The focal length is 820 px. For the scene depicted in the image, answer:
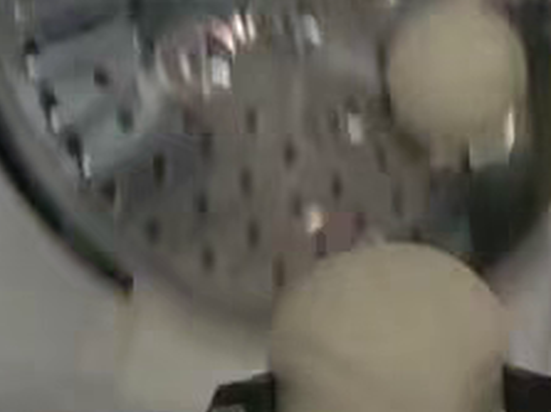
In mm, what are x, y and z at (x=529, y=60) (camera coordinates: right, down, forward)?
(130, -74, 403)

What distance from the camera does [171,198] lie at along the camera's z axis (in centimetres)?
35.9

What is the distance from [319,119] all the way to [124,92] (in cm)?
9.1

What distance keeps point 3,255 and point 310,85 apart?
8.38 inches

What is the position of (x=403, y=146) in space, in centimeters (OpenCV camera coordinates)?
(6.5, -3.0, 40.4)

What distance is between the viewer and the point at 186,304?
1.027ft

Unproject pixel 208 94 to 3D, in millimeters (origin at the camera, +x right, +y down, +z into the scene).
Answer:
(-29, -50, 371)

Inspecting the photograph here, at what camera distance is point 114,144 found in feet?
1.158

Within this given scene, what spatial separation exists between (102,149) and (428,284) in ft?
0.565

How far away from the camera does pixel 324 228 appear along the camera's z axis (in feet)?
1.256

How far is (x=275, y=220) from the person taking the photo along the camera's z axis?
1.230 feet

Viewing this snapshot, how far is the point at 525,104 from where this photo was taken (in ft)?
1.300

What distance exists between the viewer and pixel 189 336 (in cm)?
31.7

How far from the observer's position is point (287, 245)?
14.76 inches

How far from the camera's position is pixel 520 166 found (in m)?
0.394
